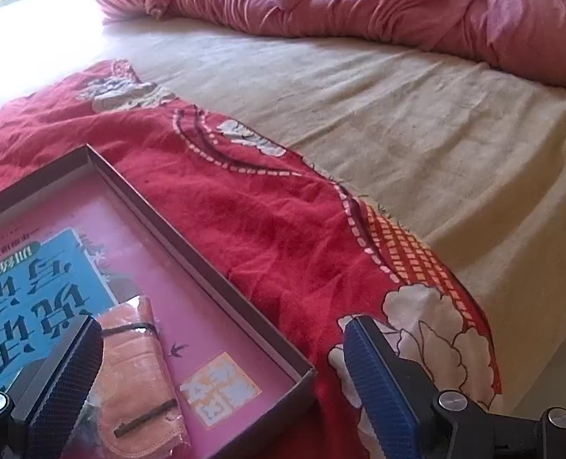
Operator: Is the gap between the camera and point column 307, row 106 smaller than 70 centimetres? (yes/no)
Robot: Yes
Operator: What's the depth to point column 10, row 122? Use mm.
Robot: 482 millimetres
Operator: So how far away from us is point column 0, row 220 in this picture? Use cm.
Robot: 30.2 centimetres
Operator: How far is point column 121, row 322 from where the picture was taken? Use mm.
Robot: 198 millimetres
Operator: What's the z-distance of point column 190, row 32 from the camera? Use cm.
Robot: 72.4 centimetres
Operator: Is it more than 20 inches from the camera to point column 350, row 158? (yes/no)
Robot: No
